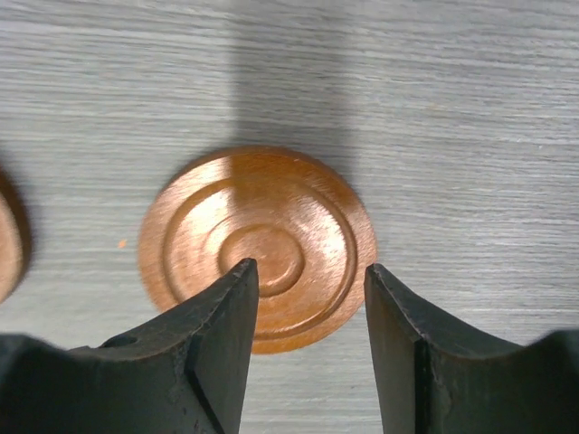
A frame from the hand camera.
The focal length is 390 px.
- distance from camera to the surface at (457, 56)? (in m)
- 0.152 metres.
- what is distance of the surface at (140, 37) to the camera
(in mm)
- 150 millimetres.
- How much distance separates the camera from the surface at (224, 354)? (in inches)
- 3.8 inches.
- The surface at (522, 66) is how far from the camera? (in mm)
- 153 millimetres.
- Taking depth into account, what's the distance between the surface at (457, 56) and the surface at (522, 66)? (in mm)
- 28 millimetres.
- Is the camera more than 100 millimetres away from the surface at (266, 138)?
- Yes.
